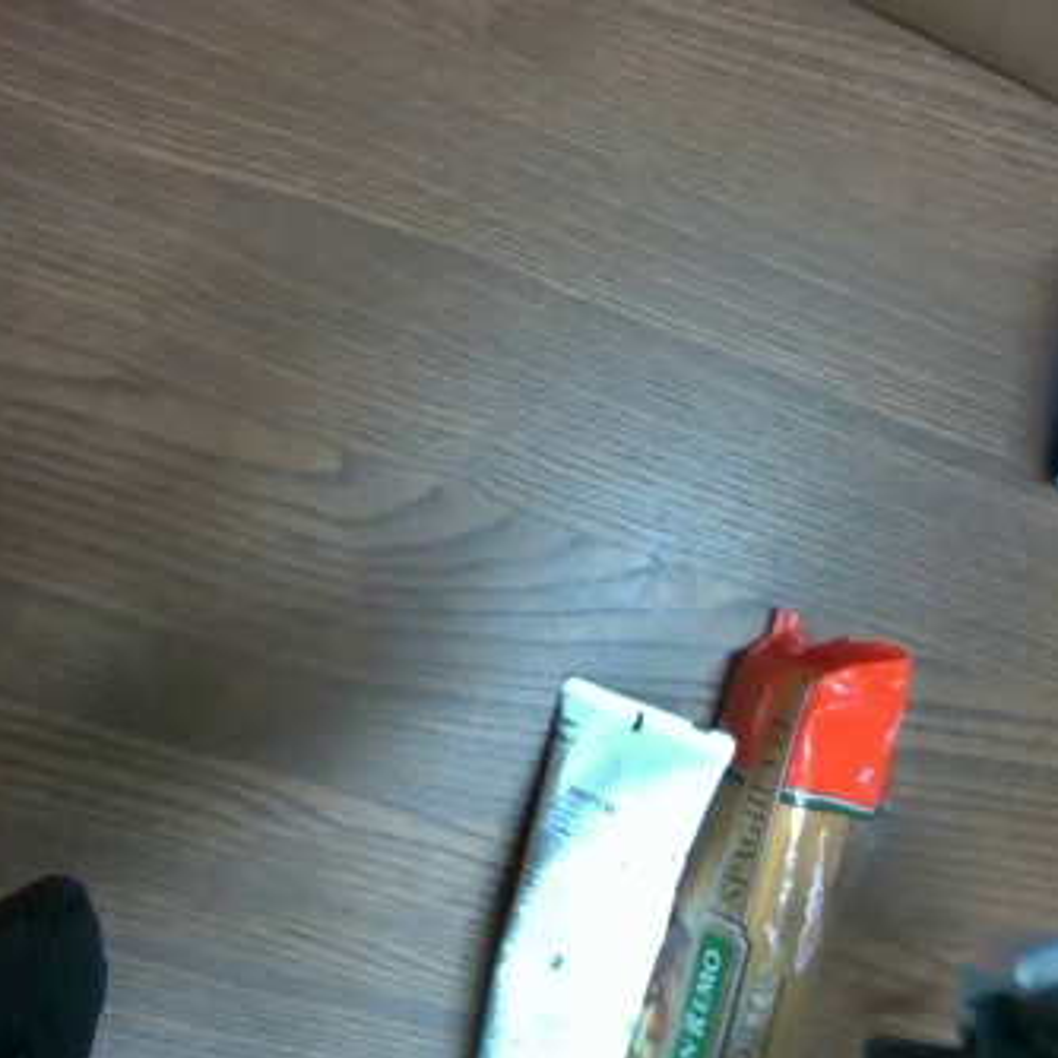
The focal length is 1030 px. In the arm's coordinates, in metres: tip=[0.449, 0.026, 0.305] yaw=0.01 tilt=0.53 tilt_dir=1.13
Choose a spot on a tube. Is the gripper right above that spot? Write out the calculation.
Tube: pixel (638, 764)
Where the gripper would land: (422, 675)
Offset right in the picture ≈ 0.080 m
Offset up in the picture ≈ -0.033 m
Picture right, in the arm's axes = (cos(yaw), sin(yaw)) = (cos(0.01), sin(0.01)) = (1.000, 0.010)
Picture up, in the arm's axes = (-sin(yaw), cos(yaw)) = (-0.010, 1.000)
Move = offset right × picture right + offset up × picture up = 0.080 × (1.000, 0.010) + (-0.033) × (-0.010, 1.000) = (0.080, -0.032) m
New position = tip + move = (0.449, 0.026) + (0.080, -0.032) = (0.529, -0.006) m
Distance to move = √(0.080² + (-0.032)²) = 0.086 m
Lined up (within 0.02 m)? 0.086 ≥ 0.02, so no
